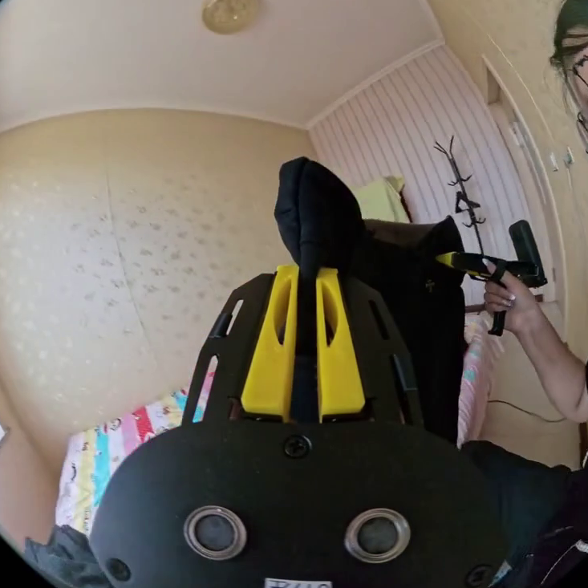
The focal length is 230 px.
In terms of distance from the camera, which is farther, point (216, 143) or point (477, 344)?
point (216, 143)

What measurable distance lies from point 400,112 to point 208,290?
112.55 inches

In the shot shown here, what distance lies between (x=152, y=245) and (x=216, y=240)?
0.559m

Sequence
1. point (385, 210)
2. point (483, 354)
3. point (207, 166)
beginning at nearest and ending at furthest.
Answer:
1. point (483, 354)
2. point (207, 166)
3. point (385, 210)

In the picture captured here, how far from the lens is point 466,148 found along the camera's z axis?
5.441 ft

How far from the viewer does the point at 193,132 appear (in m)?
1.737

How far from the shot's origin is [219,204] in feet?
6.292

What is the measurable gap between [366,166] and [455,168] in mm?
1091

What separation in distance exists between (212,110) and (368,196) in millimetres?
2025

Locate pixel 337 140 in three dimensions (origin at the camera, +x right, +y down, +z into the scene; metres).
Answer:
(0.568, -2.043, 2.560)

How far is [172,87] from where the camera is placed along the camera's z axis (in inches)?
53.02

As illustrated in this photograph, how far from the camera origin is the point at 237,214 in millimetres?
2039

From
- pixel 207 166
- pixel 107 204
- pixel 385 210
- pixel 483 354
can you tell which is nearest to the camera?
pixel 483 354

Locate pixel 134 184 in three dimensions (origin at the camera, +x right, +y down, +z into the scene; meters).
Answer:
(-1.303, -0.842, 1.423)

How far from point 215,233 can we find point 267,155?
3.980 feet

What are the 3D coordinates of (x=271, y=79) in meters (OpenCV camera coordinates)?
(-0.273, -2.219, 1.694)

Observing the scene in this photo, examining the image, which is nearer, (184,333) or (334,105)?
(184,333)

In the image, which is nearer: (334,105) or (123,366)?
(123,366)

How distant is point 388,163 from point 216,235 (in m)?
2.136

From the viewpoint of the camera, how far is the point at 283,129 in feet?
8.184

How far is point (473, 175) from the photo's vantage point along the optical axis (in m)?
1.737

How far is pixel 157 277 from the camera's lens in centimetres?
155.9

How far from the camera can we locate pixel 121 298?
137.3 centimetres
